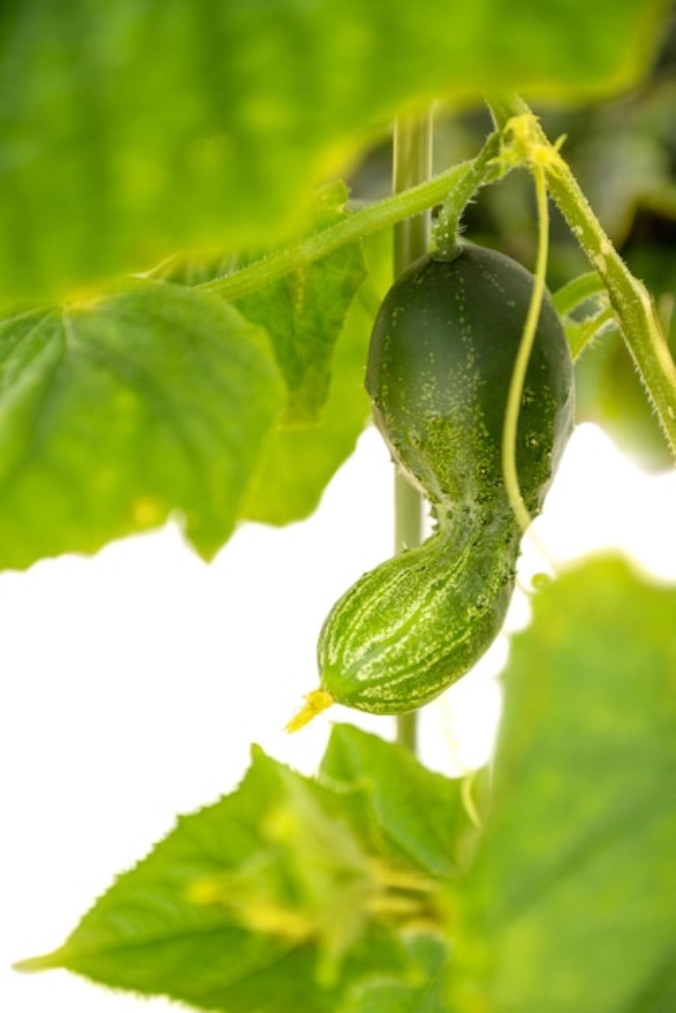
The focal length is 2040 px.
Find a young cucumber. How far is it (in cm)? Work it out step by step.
Position in the image: (455, 473)
Endpoints: (397, 712), (497, 253)
Size in pixels = √((497 - 397)² + (712 - 253)²) = 470 px
Actual size ≈ 9.8 cm
Distance = focal length · actual size / size in pixels = 2040 · 9.8 / 470 = 42.5 cm
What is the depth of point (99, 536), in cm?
36.8
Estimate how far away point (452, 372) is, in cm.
42.0
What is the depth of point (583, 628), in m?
0.298
